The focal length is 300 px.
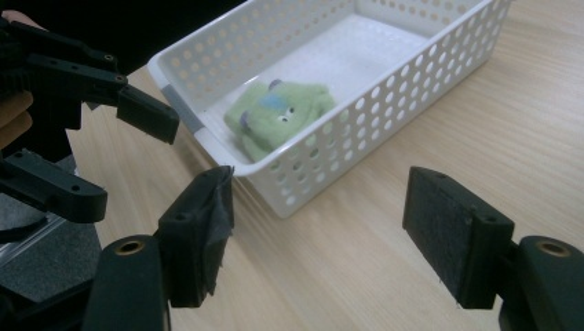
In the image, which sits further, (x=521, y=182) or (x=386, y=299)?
(x=521, y=182)

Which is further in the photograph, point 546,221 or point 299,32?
point 299,32

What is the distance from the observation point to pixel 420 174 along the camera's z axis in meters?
0.09

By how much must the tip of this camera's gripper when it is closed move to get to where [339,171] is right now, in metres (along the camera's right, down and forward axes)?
(0.031, -0.001, 0.137)

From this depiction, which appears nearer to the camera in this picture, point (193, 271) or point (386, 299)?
point (193, 271)

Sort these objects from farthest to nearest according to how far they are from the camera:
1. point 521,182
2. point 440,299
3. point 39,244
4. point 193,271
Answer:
point 39,244
point 521,182
point 440,299
point 193,271

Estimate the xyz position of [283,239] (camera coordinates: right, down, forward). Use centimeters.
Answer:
(-0.7, 5.9, 23.9)

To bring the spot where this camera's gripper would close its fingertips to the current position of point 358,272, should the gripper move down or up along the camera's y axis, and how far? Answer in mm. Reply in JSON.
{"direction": "down", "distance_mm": 68}

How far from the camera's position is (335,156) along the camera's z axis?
23.1 cm

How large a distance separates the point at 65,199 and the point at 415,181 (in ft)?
0.48

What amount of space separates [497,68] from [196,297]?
13.07 inches

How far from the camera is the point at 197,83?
0.33 meters

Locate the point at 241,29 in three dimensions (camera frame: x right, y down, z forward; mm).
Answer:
(-55, -151, 333)

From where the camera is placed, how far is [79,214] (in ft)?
0.45

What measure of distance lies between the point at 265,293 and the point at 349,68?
254 mm

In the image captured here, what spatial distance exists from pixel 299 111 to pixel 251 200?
9.0 cm

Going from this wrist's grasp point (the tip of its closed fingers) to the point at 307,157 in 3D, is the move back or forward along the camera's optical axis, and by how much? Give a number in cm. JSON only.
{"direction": "forward", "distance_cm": 9.6}

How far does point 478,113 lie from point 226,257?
0.813 feet

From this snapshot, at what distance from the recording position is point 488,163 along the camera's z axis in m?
0.23

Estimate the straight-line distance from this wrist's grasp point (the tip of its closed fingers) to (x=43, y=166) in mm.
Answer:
126

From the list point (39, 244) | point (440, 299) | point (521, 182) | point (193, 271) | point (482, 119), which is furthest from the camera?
point (39, 244)

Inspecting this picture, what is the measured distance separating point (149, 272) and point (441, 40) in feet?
0.78

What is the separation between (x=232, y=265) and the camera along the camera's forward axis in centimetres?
23.6

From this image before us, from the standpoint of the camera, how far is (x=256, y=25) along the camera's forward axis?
0.34 meters

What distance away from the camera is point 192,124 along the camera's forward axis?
22.2 cm

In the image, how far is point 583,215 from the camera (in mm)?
194

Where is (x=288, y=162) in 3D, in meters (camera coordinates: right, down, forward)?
(-0.002, -0.002, 0.198)
